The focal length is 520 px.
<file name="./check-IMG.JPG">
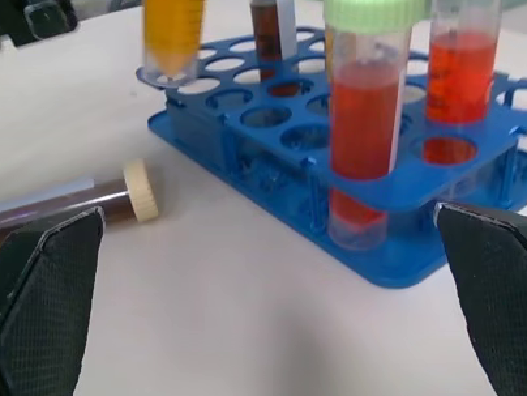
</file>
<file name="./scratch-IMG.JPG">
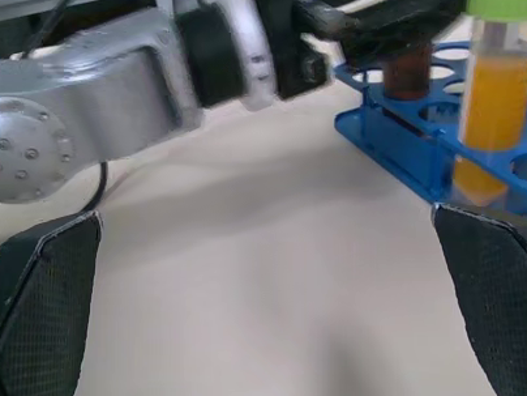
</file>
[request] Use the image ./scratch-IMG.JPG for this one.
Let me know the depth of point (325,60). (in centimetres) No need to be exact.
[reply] 24 cm
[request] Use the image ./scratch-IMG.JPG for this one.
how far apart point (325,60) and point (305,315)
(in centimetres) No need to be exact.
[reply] 12 cm
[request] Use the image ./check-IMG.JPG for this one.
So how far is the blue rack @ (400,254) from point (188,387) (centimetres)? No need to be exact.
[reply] 11 cm
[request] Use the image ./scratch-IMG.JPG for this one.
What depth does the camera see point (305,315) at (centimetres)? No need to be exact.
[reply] 23 cm
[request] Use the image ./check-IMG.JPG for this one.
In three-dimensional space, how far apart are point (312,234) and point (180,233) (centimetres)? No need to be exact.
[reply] 7 cm
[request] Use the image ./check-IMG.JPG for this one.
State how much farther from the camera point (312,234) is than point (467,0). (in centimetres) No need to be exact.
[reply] 3 cm
